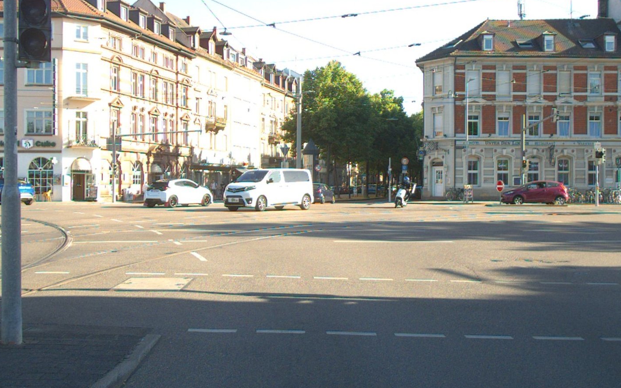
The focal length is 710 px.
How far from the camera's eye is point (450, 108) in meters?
57.9

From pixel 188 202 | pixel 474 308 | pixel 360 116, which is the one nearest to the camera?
pixel 474 308

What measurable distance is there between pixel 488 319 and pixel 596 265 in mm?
5892

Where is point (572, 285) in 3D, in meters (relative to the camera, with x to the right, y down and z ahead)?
(3.84, 1.28, 10.47)

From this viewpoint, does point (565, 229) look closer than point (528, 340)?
No

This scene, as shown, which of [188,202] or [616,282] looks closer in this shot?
[616,282]

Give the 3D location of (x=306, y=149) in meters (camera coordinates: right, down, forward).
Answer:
(-0.36, -3.83, 65.08)

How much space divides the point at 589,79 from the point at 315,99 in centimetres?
2412

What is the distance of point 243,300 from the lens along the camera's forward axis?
8.65 meters

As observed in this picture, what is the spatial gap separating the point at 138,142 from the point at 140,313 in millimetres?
59665

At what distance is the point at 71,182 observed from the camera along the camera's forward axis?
187 ft

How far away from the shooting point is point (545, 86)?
191 feet

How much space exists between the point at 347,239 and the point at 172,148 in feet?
188

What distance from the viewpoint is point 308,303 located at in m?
8.59

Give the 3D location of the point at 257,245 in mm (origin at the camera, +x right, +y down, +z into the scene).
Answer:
(-1136, 1061, 15286)

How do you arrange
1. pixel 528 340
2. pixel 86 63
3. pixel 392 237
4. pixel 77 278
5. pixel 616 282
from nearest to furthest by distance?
pixel 528 340 → pixel 77 278 → pixel 616 282 → pixel 392 237 → pixel 86 63

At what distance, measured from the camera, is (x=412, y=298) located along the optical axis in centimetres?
903

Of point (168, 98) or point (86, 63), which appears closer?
point (86, 63)

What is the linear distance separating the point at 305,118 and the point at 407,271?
58.2 meters

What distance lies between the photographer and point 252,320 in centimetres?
750

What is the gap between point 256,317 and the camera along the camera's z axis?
7.69 metres

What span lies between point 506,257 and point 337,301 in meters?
6.31

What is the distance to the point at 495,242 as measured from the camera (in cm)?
1709
